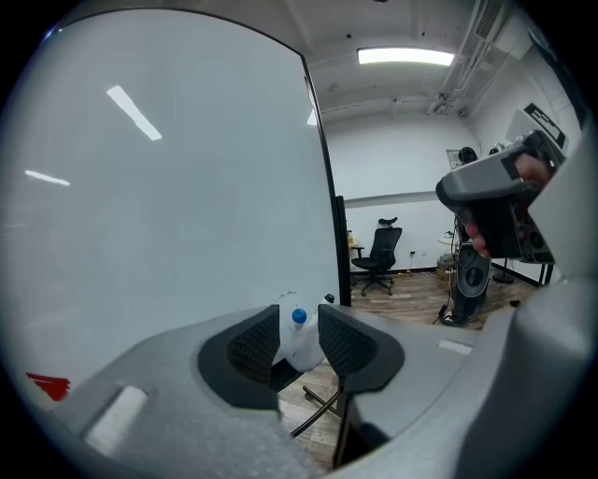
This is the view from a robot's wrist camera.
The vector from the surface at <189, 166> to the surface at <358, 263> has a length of 2.31 m.
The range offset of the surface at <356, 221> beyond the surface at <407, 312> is 1.12 m.
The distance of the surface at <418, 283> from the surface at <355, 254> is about 1.22 m.
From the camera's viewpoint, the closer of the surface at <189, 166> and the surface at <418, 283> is the surface at <189, 166>.
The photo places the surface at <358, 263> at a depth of 2.13 m.
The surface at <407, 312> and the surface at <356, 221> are 1.68 m apart.
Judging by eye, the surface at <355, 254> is 2.48 m from the camera.
